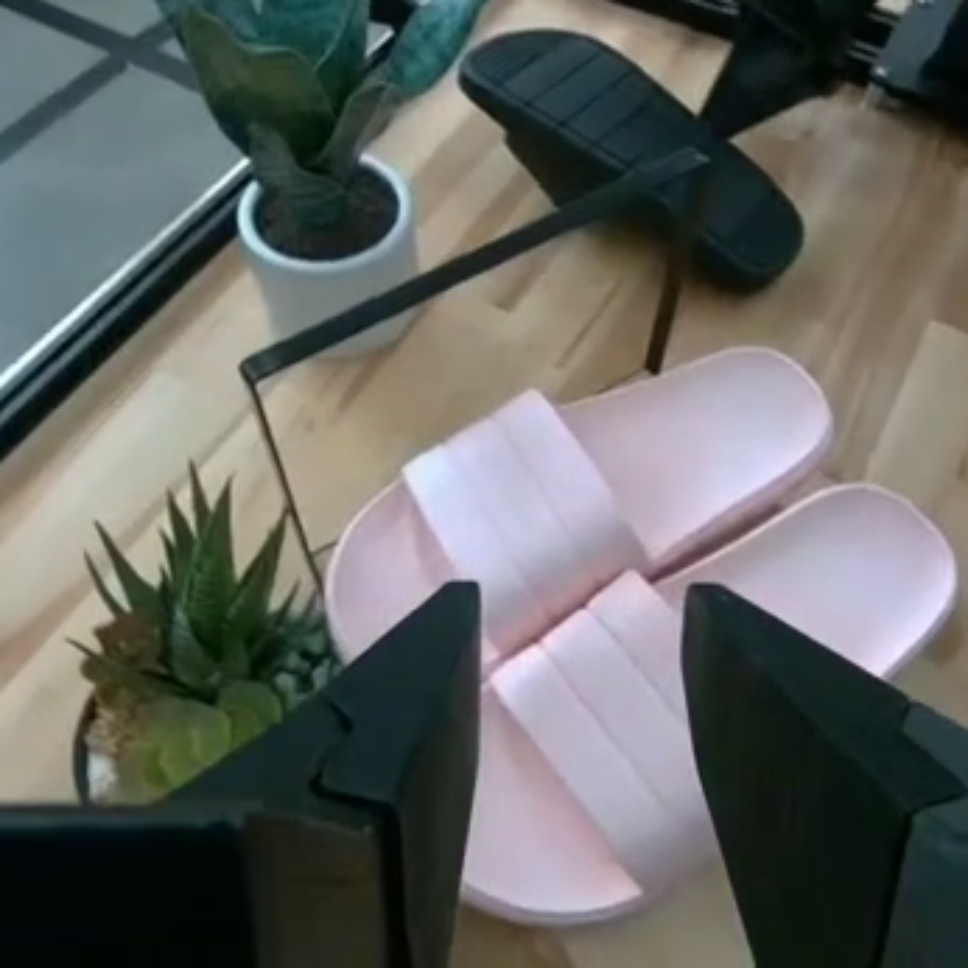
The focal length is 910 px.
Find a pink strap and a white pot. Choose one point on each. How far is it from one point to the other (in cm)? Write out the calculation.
Pink strap: pixel (642, 829), depth ~ 31.8 cm
White pot: pixel (314, 292), depth ~ 48.4 cm
Gap in the image plane ~ 26.8 cm
Depth gap = 48.4 - 31.8 = 16.6 cm
Total distance = sqrt(gap in the image plane**2 + depth gap**2) = sqrt(26.8**2 + 16.6**2) = 31.5 cm
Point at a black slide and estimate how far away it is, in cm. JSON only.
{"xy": [586, 113], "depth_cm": 55.1}
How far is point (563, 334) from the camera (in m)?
0.55
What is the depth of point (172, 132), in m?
2.02
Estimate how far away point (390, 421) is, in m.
0.52
